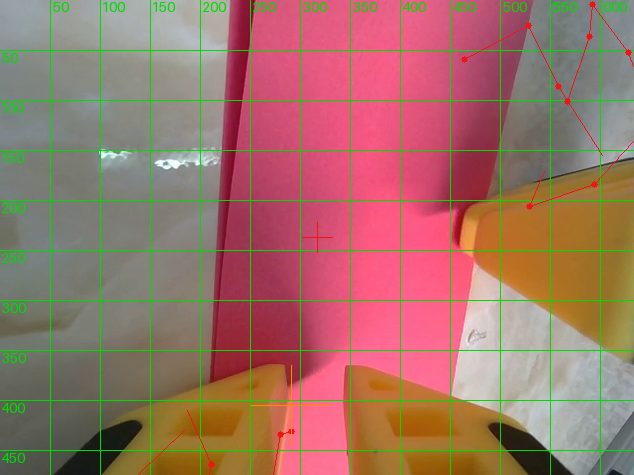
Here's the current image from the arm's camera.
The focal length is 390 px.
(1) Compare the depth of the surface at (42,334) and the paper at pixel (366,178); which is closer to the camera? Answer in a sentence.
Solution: The surface at (42,334) is the nearer one.
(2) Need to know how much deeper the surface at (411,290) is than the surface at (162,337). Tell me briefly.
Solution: Roughly 0.042 metres.
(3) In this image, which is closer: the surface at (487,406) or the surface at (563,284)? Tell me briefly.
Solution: Looks like the surface at (563,284).
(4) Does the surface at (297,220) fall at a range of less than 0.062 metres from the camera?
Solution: No
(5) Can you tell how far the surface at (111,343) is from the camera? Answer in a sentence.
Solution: It's about 0.068 metres away.
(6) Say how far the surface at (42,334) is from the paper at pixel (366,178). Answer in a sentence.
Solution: It comes to 0.072 metres.
